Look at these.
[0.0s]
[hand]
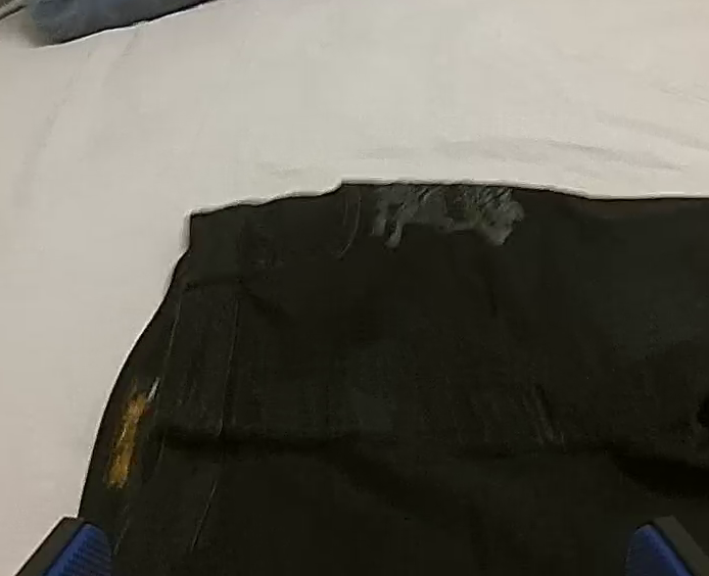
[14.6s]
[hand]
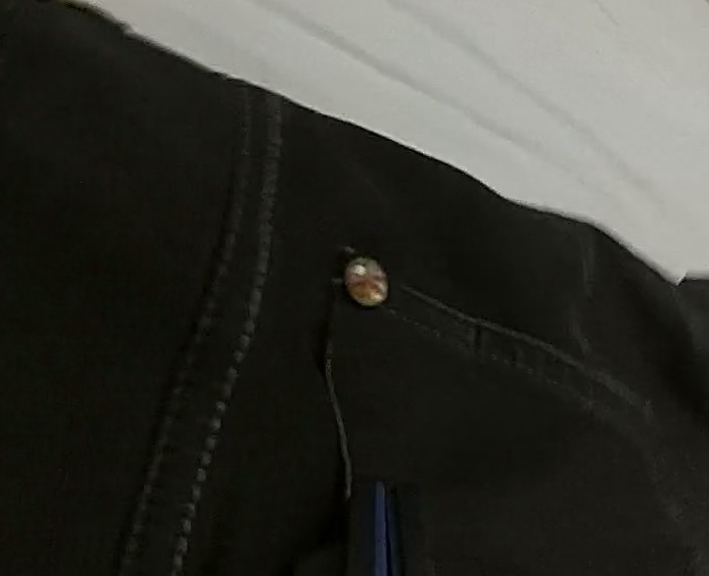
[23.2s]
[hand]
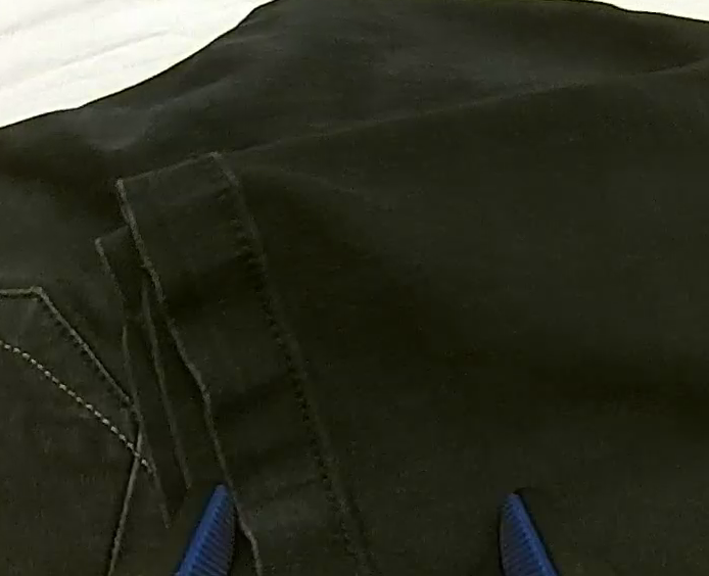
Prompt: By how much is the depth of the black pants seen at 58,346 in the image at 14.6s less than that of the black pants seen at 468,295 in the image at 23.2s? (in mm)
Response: 37

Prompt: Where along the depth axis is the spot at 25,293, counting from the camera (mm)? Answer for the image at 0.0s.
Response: 441

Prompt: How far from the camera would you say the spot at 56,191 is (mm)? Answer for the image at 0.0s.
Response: 528

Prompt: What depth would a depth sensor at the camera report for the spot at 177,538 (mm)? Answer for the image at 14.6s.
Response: 107

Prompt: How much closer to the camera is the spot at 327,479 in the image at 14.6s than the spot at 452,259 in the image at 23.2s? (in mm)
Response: 30

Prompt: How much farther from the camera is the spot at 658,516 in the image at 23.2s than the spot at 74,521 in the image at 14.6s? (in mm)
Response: 35

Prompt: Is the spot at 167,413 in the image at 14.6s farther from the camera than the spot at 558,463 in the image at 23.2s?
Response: Nope

